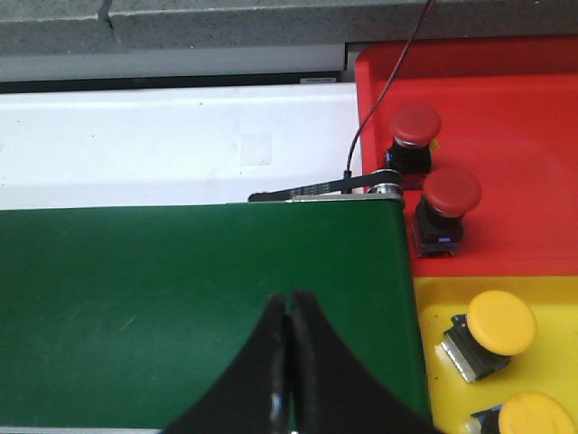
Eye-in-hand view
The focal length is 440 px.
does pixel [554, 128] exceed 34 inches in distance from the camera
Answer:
nope
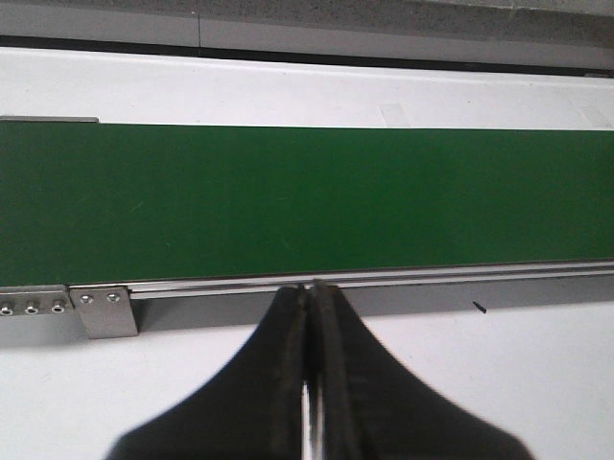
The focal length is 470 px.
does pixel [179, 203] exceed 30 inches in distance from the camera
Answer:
nope
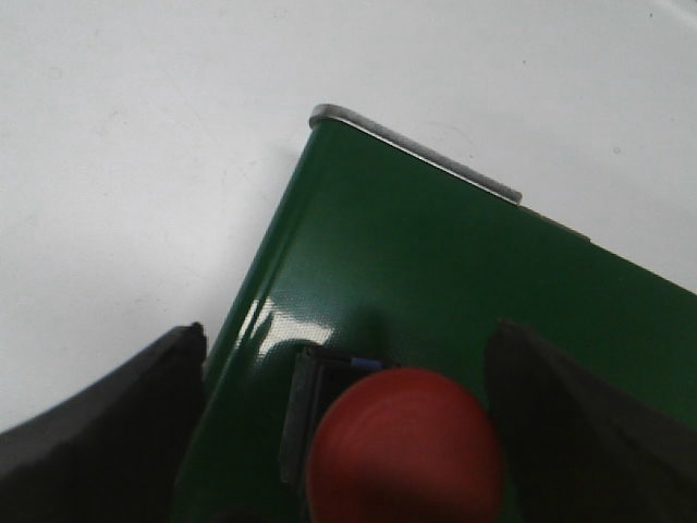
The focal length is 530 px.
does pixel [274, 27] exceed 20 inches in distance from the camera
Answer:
nope
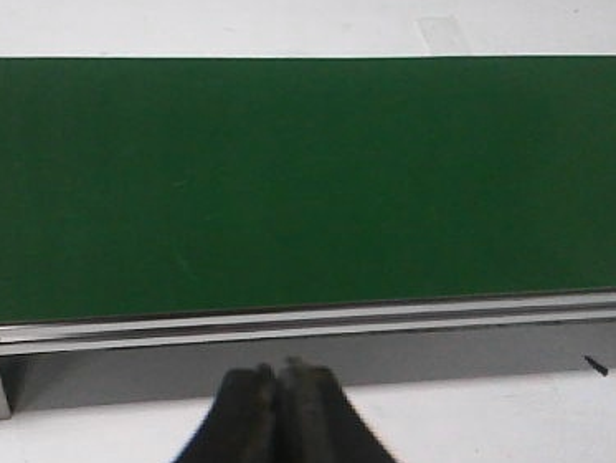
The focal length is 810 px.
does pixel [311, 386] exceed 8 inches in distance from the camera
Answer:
nope
